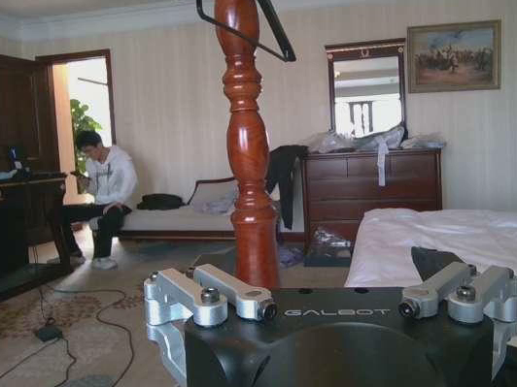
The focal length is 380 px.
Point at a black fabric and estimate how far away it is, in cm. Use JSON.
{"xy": [157, 201], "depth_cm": 386.3}
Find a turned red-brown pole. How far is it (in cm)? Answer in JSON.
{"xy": [255, 215], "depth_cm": 72.3}
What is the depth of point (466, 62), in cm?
348.6
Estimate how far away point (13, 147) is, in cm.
287.2
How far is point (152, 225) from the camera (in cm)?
336.4
